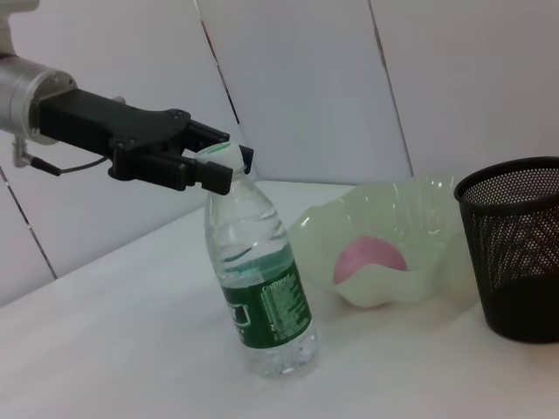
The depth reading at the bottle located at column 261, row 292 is 382 millimetres.
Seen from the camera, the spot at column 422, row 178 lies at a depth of 580 millimetres.
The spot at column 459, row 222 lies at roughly 535 millimetres from the camera.
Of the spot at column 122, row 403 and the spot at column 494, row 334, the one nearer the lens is the spot at column 494, row 334.
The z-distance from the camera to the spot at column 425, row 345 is 393 millimetres.
